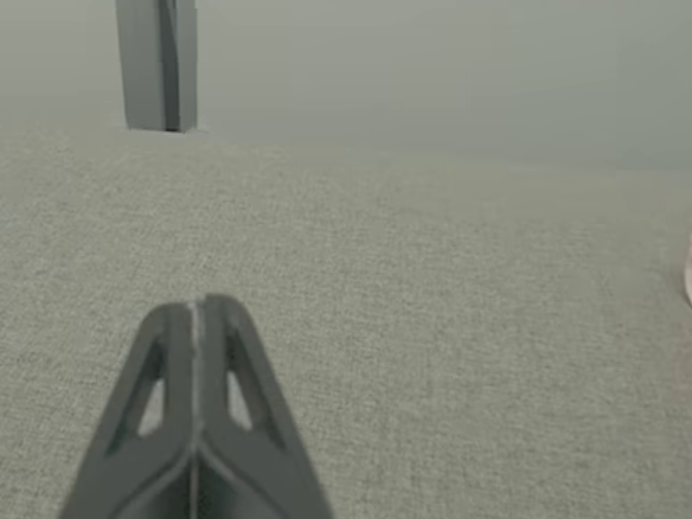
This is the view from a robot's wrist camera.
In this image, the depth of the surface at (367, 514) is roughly 225 millimetres.
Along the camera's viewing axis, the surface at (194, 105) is 764 millimetres out.
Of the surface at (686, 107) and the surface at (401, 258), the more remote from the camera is the surface at (686, 107).
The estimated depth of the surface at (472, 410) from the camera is 266 millimetres.
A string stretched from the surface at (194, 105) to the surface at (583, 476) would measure 593 millimetres.
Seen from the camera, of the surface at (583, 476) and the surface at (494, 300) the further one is the surface at (494, 300).
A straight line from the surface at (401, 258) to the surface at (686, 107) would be 465 millimetres long.
